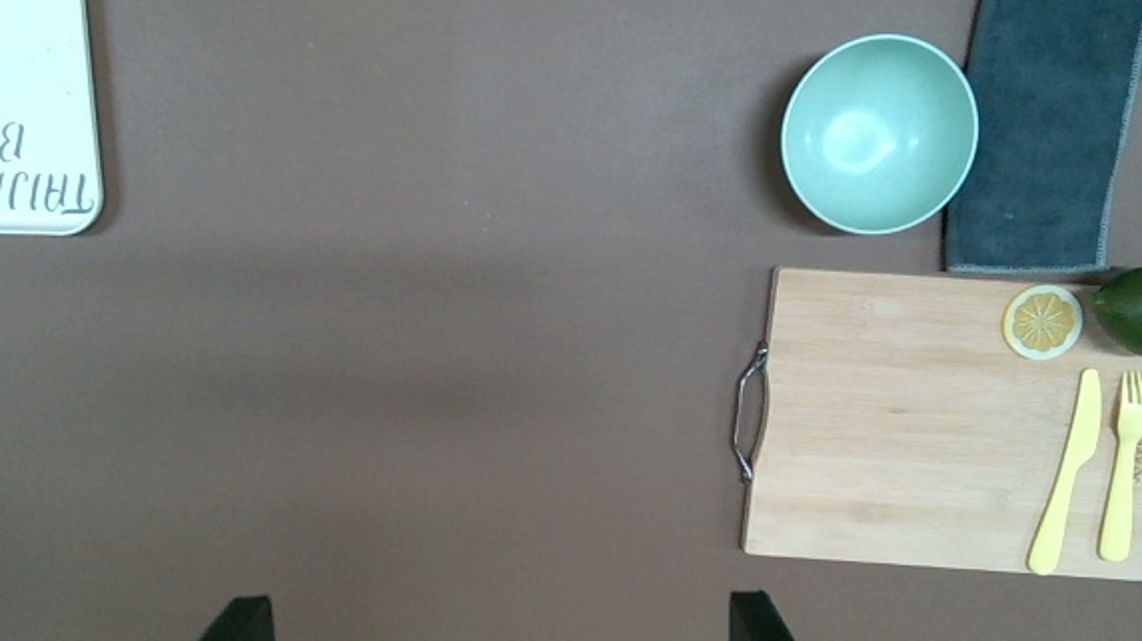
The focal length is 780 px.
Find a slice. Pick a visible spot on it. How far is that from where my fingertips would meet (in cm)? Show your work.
Where the fingertips would meet: pixel (504, 605), depth ~ 16.4 cm
Slice: pixel (1045, 316), depth ~ 58.1 cm
Forward = object depth - fingertip depth = 58.1 - 16.4 = 41.7 cm
Right of the fingertips ~ 38.2 cm
Down from the fingertips ~ -6.6 cm
Total distance = sqrt(forward**2 + right**2 + down**2) = sqrt(41.7**2 + 38.2**2 + (-6.6)**2) = 56.9 cm
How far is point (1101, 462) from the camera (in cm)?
60.4
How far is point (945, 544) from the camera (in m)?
0.621
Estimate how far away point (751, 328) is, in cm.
60.2
